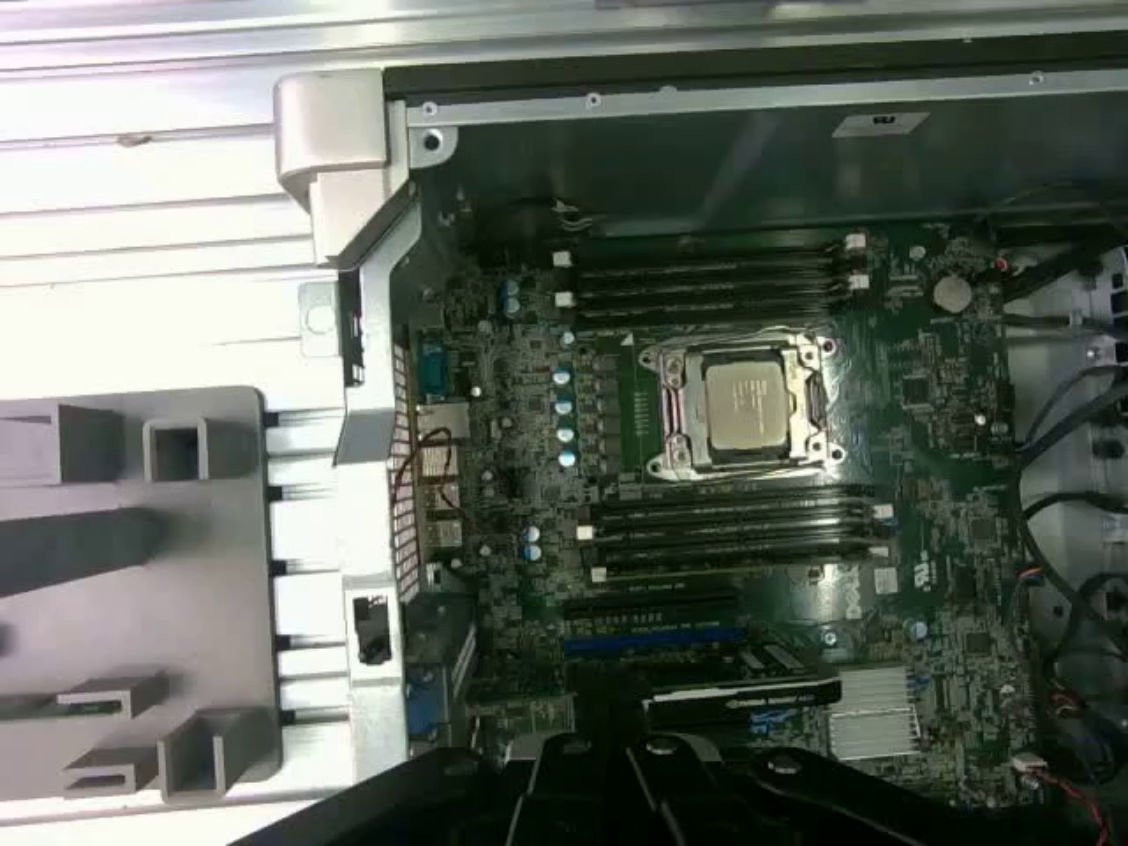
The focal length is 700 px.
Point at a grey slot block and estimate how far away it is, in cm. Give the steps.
Location: (48, 550)
Opposite edges: (75, 513), (83, 576)
Size in the image = sqrt((83 - 75)**2 + (576 - 513)**2) = 64 px
Actual size ~ 2.9 cm
Depth = focal length * actual size / size in the image = 700 * 2.9 / 64 = 31.7 cm
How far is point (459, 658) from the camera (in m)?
0.285
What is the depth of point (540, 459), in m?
0.357
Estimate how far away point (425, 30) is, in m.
0.381
